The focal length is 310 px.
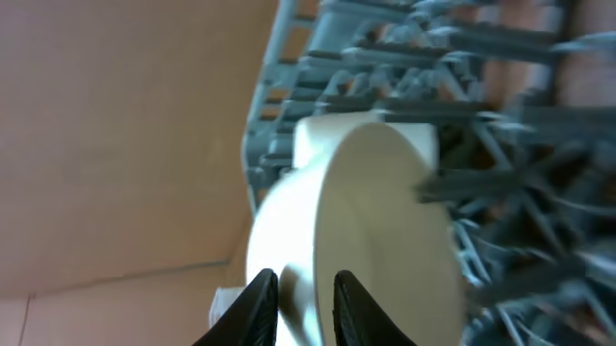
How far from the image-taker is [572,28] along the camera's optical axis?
0.545 ft

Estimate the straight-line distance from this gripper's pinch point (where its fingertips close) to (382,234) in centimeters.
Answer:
8.1

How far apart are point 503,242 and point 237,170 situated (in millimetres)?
544

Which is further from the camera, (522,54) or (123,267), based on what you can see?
(123,267)

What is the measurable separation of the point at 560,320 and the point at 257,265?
176 millimetres

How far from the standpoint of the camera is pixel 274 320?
8.9cm

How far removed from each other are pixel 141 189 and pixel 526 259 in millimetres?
641

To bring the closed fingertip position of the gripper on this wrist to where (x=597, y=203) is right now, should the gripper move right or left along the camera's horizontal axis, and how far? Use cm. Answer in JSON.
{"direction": "right", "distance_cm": 14.7}

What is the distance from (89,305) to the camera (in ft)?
3.56

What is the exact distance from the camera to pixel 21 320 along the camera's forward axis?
101.7 centimetres

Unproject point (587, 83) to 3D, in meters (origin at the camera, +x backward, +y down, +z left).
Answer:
(-0.160, -0.046, -0.146)

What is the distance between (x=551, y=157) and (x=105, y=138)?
0.54 metres

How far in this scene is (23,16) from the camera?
0.31 meters

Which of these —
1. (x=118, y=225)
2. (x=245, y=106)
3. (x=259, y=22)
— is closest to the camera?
(x=259, y=22)

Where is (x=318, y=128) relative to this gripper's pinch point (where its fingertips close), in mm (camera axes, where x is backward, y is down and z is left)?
(-128, -66, -9)

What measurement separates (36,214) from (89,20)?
1.543ft

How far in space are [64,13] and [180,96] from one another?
0.16 m

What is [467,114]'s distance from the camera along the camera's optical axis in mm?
203

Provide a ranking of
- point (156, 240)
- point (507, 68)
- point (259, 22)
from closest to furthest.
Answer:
point (507, 68) → point (259, 22) → point (156, 240)

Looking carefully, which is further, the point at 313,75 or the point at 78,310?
the point at 78,310

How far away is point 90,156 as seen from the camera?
501 mm

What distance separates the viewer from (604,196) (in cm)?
15.4

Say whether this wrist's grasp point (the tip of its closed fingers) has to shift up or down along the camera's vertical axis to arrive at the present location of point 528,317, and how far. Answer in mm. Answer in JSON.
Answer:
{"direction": "down", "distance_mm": 54}

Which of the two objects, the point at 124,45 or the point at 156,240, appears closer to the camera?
the point at 124,45

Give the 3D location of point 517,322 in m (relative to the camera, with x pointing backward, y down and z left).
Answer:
(-0.191, 0.093, -0.131)

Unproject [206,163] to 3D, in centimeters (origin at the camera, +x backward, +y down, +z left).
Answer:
(-61.1, -1.6, 19.3)

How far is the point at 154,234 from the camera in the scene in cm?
82.8
